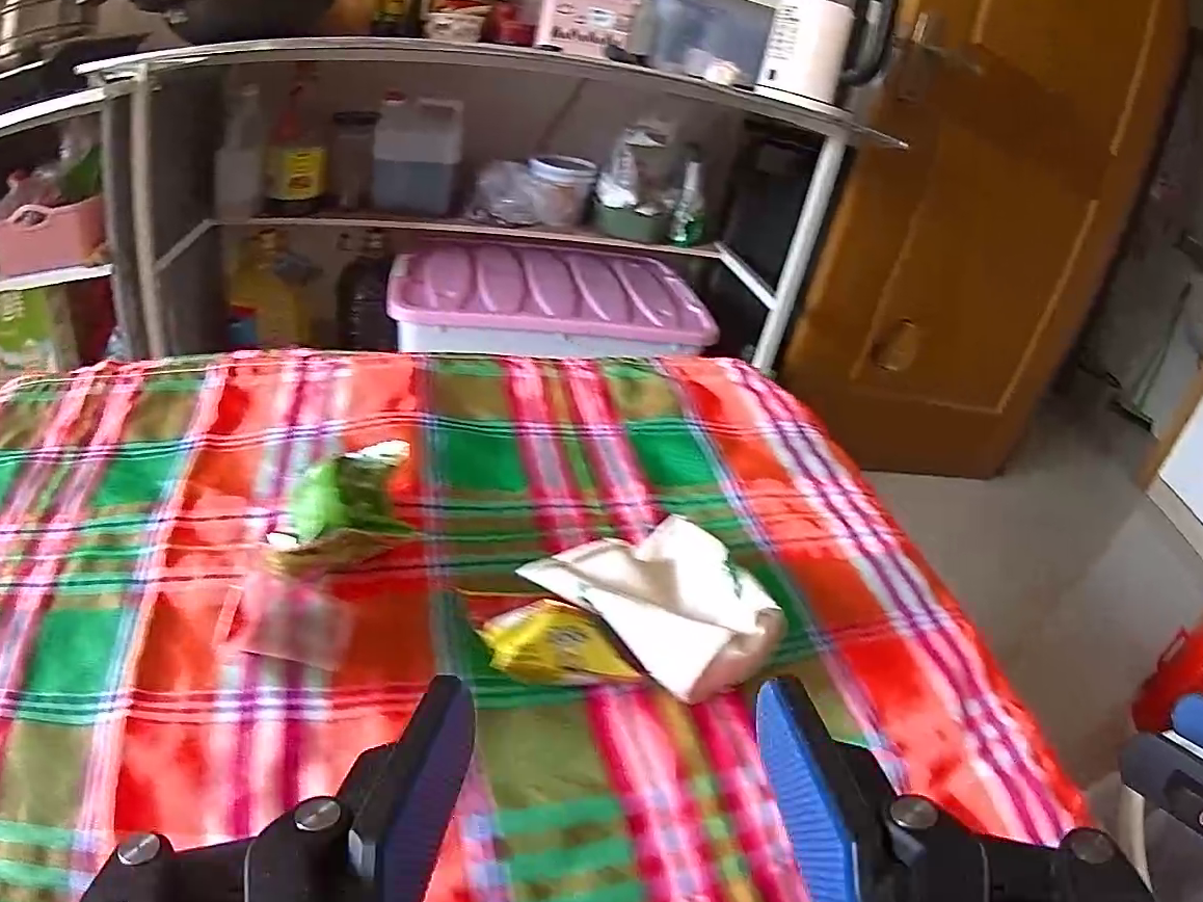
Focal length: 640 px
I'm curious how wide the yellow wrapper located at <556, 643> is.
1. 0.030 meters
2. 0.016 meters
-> 1
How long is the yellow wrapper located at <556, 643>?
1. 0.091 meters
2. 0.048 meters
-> 2
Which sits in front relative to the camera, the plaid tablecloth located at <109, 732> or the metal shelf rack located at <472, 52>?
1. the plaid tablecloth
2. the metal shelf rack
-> 1
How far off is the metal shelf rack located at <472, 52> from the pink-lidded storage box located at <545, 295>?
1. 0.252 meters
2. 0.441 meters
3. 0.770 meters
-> 2
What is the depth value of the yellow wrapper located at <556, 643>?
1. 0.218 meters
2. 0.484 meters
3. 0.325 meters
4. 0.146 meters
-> 1
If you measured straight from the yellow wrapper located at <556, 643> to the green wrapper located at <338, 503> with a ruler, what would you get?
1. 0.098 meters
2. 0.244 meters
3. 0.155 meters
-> 1
